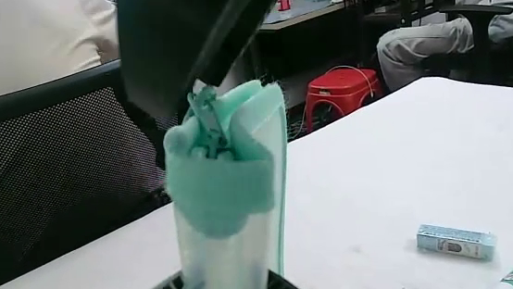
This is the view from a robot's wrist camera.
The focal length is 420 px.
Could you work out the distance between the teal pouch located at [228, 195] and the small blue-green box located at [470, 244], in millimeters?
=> 295 mm.
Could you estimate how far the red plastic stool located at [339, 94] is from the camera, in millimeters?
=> 1969 mm.
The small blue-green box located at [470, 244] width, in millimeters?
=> 20 mm.
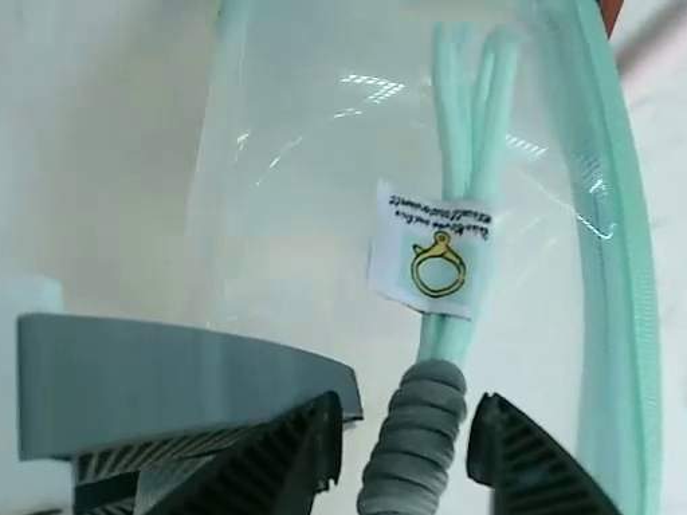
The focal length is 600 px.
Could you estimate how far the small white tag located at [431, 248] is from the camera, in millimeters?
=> 148 mm.
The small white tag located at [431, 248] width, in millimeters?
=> 30 mm.
